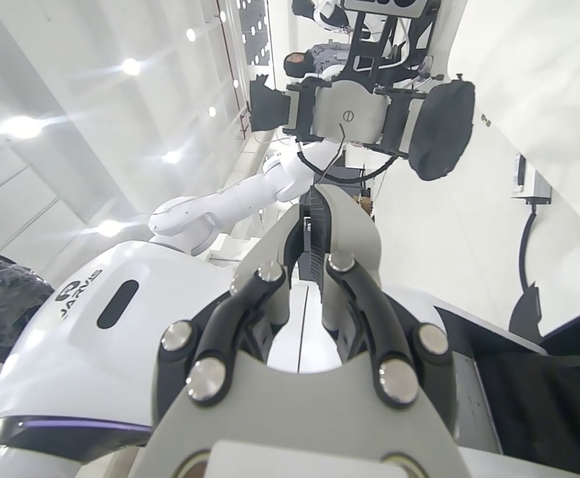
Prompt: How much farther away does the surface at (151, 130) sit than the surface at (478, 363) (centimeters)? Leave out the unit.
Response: 430.5

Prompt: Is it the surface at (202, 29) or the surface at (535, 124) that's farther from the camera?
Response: surface at (202, 29)

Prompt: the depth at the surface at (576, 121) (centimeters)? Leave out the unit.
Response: 21.6

